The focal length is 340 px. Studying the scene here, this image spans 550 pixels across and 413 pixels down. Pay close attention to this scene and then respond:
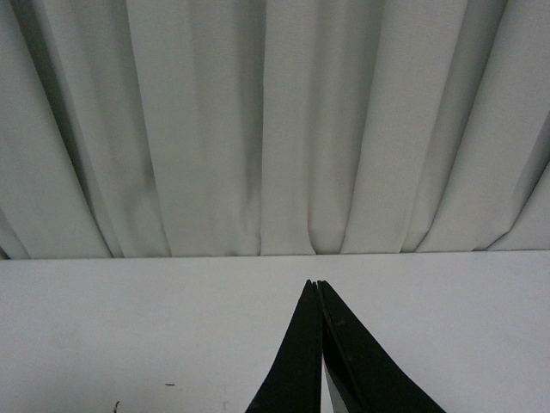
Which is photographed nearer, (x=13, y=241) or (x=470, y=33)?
(x=470, y=33)

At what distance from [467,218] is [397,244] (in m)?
0.105

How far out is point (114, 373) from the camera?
1.247 feet

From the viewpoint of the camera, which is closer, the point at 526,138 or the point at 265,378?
the point at 265,378

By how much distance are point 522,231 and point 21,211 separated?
0.732 metres

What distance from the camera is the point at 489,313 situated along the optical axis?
1.479 feet

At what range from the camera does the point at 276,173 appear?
42.5 centimetres

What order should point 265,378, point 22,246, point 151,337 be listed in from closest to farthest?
point 265,378, point 151,337, point 22,246

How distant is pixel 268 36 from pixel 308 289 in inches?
12.04

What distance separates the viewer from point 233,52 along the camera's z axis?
1.170ft

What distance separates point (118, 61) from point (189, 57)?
3.22 inches

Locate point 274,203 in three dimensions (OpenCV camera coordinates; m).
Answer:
(-0.001, -0.010, 0.458)

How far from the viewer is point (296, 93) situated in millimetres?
362

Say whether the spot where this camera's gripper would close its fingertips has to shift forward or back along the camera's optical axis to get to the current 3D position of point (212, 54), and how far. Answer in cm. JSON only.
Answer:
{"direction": "forward", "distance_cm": 25.1}

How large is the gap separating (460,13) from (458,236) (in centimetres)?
31.5

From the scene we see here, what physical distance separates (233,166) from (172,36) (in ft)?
0.520

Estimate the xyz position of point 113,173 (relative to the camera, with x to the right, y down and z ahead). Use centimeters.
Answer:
(-20.5, -4.7, 43.0)

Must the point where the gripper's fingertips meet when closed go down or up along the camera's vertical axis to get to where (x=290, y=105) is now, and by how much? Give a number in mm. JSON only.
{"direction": "up", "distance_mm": 136}

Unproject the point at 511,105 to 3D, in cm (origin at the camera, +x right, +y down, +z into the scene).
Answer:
(26.5, -11.8, 38.0)

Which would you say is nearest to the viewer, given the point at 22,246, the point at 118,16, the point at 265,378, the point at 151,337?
the point at 265,378

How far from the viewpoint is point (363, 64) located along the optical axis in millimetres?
382

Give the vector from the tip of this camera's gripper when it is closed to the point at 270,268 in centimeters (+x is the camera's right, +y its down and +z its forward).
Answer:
(-1.6, 6.5, 42.5)

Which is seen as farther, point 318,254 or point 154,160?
point 318,254

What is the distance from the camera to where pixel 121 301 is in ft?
1.537

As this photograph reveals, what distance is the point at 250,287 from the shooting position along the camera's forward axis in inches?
19.34

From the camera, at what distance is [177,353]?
402 mm

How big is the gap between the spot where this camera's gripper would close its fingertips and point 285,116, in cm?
30.5
